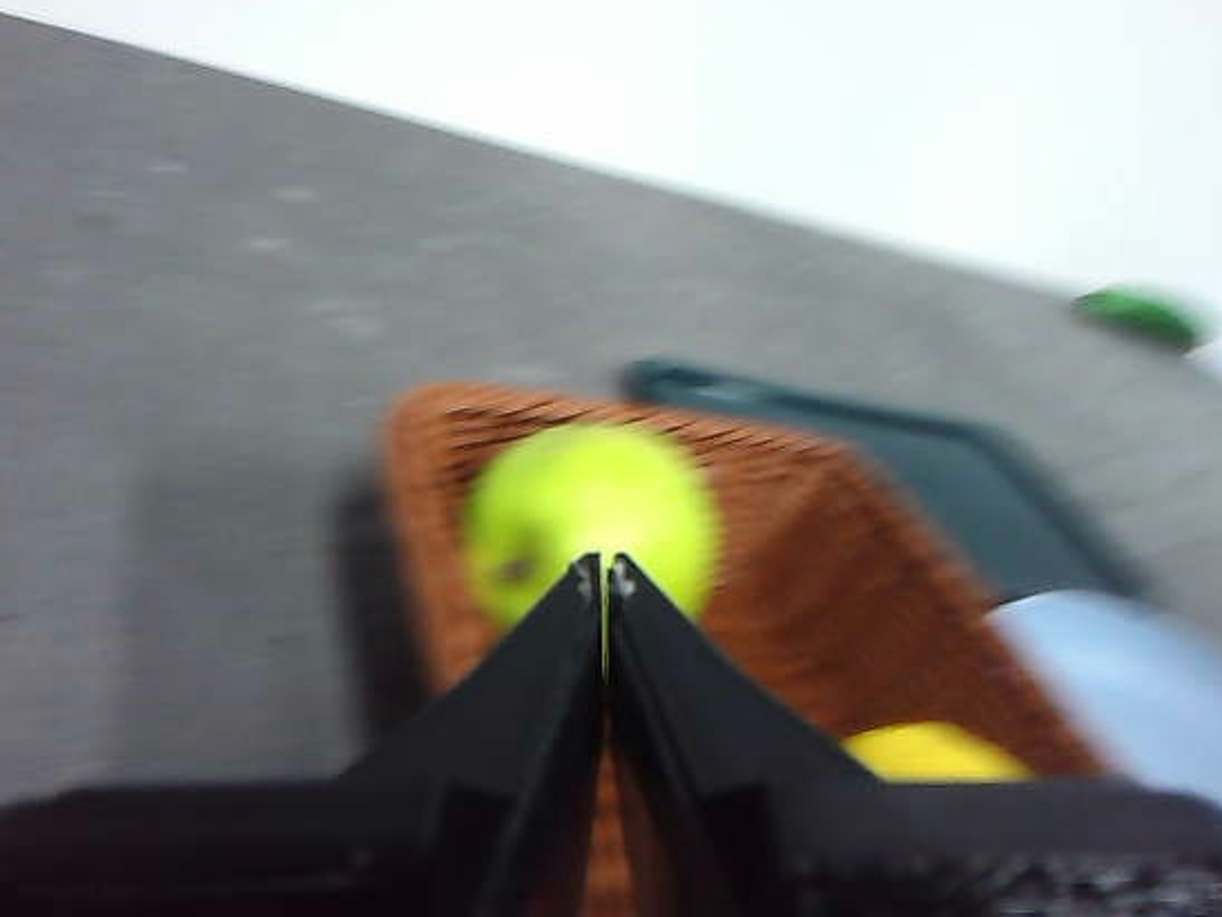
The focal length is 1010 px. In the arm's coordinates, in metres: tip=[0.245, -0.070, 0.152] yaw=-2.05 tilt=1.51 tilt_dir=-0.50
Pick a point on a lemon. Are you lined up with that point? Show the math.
Lemon: at (935, 753)
Where the gripper would land if it went straight down: below the image
Offset right in the image: about 0.120 m
Offset up in the image: about 0.088 m
Image right, in the arm's axes = (cos(yaw), sin(yaw)) = (cos(-2.05), sin(-2.05)) = (-0.461, -0.887)
Image up, in the arm's axes = (-sin(yaw), cos(yaw)) = (0.887, -0.461)
Move = offset right * image right + offset up * image up = 0.120 * (-0.461, -0.887) + 0.088 * (0.887, -0.461) = (0.023, -0.147) m
New position = tip + move = (0.245, -0.070) + (0.023, -0.147) = (0.268, -0.217) m
Length of the move = sqrt(0.023^2 + (-0.147)^2) = 0.149 m
Lined up (within 0.02 m)? 0.149 >= 0.02, so no
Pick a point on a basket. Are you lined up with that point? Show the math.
Basket: at (812, 585)
Where the gripper would land if it went straight down: below the image
Offset right in the image: about 0.123 m
Offset up in the image: about 0.201 m
Image right, in the arm's axes = (cos(yaw), sin(yaw)) = (cos(-2.05), sin(-2.05)) = (-0.461, -0.887)
Image up, in the arm's axes = (-sin(yaw), cos(yaw)) = (0.887, -0.461)
Move = offset right * image right + offset up * image up = 0.123 * (-0.461, -0.887) + 0.201 * (0.887, -0.461) = (0.122, -0.202) m
New position = tip + move = (0.245, -0.070) + (0.122, -0.202) = (0.367, -0.272) m
Length of the move = sqrt(0.122^2 + (-0.202)^2) = 0.236 m
Lined up (within 0.02 m)? 0.236 >= 0.02, so no
